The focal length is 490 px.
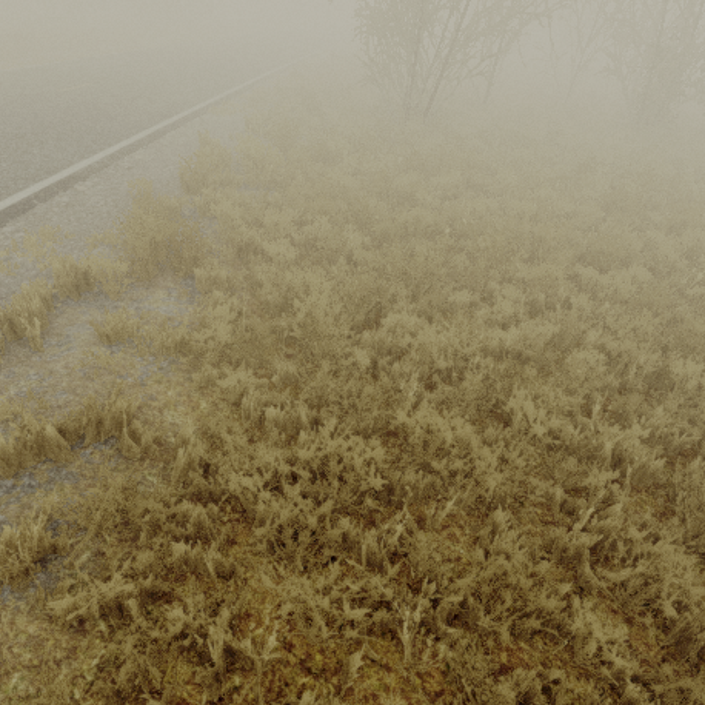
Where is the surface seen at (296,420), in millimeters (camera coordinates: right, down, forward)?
(-521, 652, 4510)

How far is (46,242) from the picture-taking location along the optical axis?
6955 millimetres

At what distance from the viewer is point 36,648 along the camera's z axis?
2758 millimetres

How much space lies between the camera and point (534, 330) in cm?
617

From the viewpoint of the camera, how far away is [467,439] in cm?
415

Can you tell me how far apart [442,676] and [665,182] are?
43.5ft

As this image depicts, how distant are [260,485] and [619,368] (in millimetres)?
4218

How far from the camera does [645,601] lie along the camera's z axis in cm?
328

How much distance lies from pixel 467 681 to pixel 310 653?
3.18ft

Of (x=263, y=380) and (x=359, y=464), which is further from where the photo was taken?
(x=263, y=380)

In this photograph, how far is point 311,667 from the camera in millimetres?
2884

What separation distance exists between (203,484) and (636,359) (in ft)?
16.2

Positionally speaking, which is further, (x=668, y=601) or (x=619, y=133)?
(x=619, y=133)

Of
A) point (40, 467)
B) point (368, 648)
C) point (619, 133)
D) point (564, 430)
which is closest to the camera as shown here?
point (368, 648)

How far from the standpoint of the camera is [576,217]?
9734 mm

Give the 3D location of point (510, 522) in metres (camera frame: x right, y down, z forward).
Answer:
(1.17, 1.28, 3.57)

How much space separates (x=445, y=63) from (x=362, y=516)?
49.5 ft

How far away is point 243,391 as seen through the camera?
5030 mm

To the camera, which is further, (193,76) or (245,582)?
(193,76)

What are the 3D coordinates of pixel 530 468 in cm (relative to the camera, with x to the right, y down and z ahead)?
(150, 100, 411)

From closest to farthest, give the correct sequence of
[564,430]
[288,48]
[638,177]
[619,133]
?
[564,430] < [638,177] < [619,133] < [288,48]
